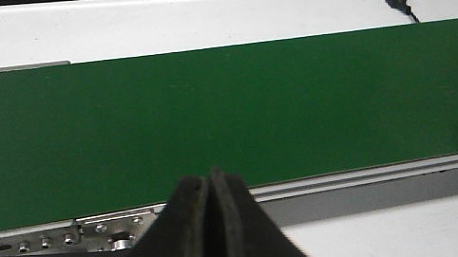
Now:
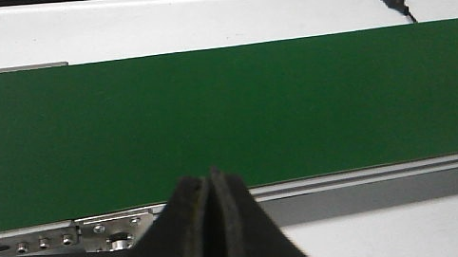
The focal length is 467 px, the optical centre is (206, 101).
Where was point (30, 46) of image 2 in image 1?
[32, 46]
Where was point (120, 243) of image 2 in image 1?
[121, 242]
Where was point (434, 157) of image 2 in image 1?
[436, 158]
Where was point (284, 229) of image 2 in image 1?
[284, 229]
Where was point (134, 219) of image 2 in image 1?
[136, 219]
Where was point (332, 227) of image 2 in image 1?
[333, 227]
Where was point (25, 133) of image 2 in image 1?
[26, 132]
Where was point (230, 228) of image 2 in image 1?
on the gripper
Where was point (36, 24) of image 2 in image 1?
[37, 23]
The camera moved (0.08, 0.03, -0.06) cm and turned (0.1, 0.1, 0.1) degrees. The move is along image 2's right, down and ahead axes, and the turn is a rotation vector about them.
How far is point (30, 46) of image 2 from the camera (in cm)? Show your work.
Match in image 1: (32, 46)
Lens distortion: small
With the camera's turn undone = (32, 46) rotated by (-0.1, -0.1, -0.1) degrees = (31, 47)
Parallax in x = 31 − 30 = 1 px, too small to triangulate
Estimated depth ≈ 52.3 cm
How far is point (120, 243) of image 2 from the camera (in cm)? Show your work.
Match in image 1: (121, 242)
Lens distortion: small
With the camera's turn undone = (121, 242) rotated by (-0.1, -0.1, -0.1) degrees = (120, 243)
Parallax in x = 120 − 120 = 0 px, too small to triangulate
Estimated depth ≈ 33.6 cm
